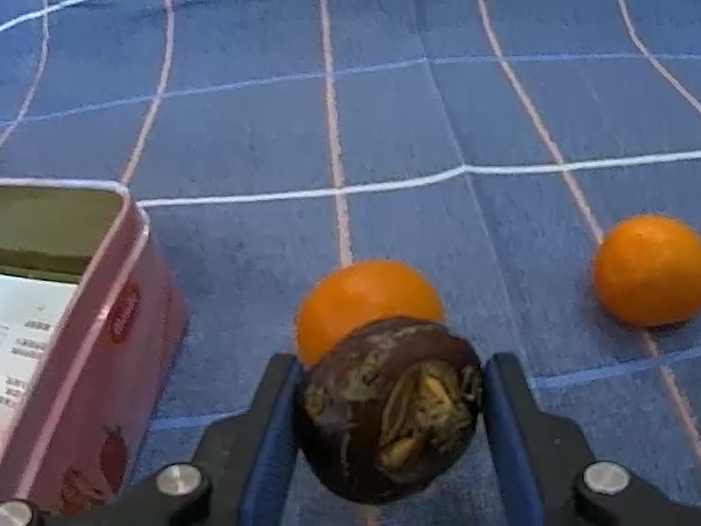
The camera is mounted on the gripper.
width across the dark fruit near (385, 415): 1.5 in
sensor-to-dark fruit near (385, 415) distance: 3.9 in
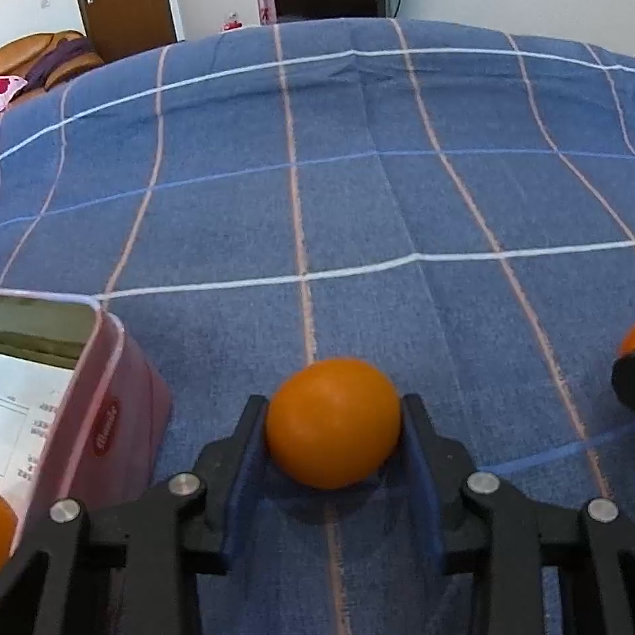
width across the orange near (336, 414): 1.4 in
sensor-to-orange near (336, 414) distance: 3.9 in
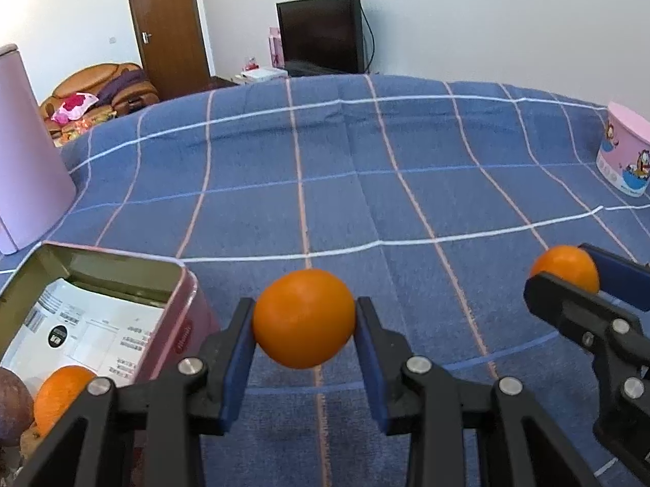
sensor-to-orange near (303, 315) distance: 3.9 in
